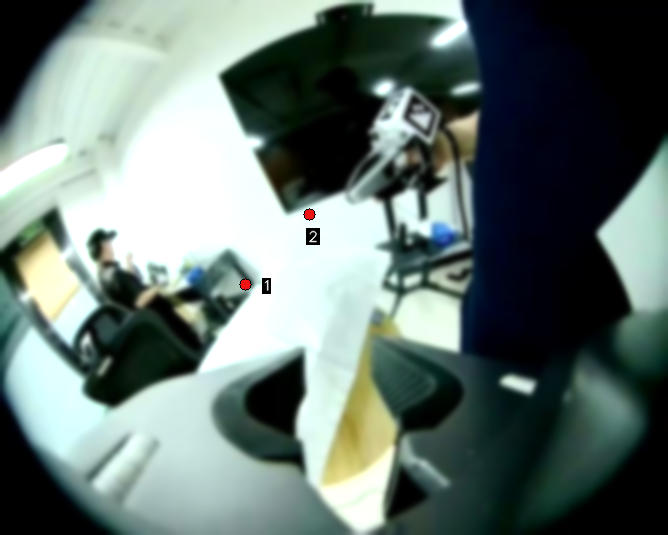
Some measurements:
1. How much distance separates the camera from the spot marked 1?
1.476 m.
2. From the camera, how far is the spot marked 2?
1.120 m.
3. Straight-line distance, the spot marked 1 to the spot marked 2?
0.998 m.
